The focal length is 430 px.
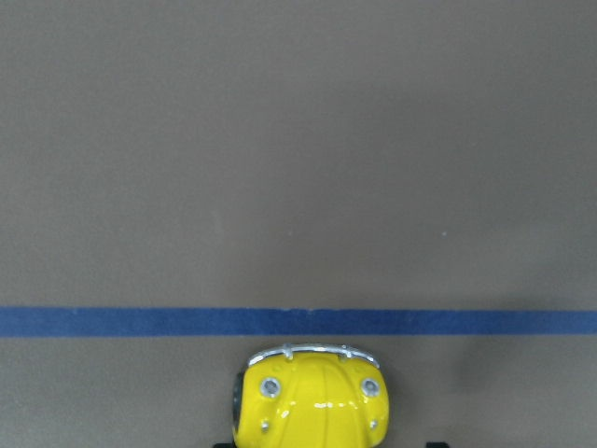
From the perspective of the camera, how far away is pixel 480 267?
0.157m

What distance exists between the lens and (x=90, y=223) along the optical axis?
0.125 meters

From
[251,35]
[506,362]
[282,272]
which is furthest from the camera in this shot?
[506,362]

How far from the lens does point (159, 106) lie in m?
0.120

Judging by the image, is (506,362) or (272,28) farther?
(506,362)

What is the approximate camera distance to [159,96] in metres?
0.119

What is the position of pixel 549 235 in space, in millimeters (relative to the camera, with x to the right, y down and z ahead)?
(92, 4, 159)

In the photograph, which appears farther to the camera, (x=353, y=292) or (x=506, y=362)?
(x=506, y=362)

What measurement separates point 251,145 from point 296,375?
0.073 metres

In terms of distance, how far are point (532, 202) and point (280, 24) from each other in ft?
0.344

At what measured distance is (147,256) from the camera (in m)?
0.132

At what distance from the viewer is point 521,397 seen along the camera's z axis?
17.9 cm

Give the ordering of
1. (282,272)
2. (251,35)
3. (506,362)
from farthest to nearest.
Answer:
(506,362)
(282,272)
(251,35)

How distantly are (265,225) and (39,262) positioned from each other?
67 mm

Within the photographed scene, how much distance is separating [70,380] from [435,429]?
138 millimetres

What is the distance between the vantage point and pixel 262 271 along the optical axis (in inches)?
5.55

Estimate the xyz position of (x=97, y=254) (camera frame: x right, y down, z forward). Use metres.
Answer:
(-0.060, 0.008, 0.129)

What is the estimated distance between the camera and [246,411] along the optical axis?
0.441 feet

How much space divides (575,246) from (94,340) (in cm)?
17.3

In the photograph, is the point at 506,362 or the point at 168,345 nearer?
the point at 168,345

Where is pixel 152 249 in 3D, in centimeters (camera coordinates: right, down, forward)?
(-4.4, 0.7, 13.1)

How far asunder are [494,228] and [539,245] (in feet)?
0.069

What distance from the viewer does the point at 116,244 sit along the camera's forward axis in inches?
5.06
